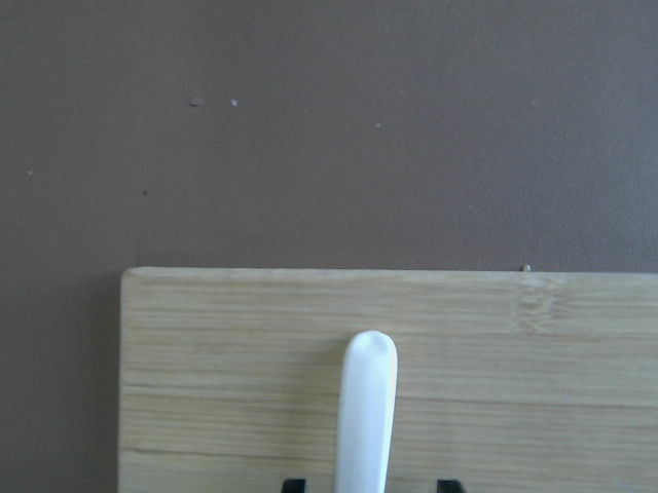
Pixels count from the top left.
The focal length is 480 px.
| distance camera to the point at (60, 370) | 19.0 cm |
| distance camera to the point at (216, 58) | 18.4 cm |
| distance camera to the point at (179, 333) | 16.7 cm |
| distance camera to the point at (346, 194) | 17.9 cm |
